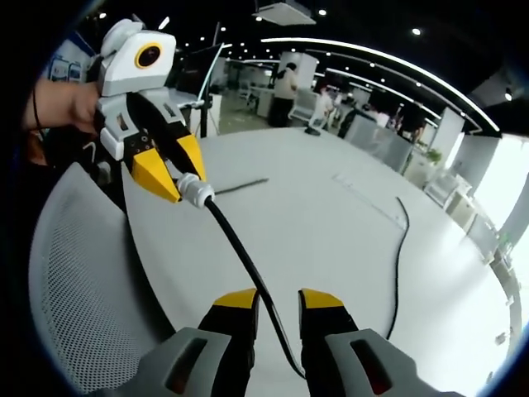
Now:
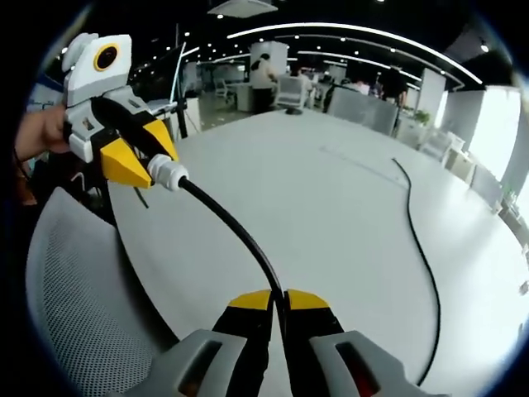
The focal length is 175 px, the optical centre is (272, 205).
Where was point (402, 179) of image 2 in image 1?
[402, 220]
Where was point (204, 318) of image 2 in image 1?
[202, 317]
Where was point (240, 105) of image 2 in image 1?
[259, 110]
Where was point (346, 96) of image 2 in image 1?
[365, 125]
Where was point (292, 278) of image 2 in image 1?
[285, 295]
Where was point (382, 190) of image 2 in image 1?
[380, 228]
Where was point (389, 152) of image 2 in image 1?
[395, 190]
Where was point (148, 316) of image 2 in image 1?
[147, 306]
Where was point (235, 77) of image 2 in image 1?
[261, 81]
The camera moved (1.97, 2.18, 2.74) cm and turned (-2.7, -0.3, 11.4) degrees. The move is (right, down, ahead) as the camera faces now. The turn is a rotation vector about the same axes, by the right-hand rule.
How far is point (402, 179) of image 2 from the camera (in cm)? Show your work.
In image 1: (402, 220)
Lens distortion: too large to triangulate
Depth ≈ 44.7 cm
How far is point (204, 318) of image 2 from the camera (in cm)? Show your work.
In image 1: (202, 317)
Lens distortion: too large to triangulate
Depth ≈ 16.9 cm
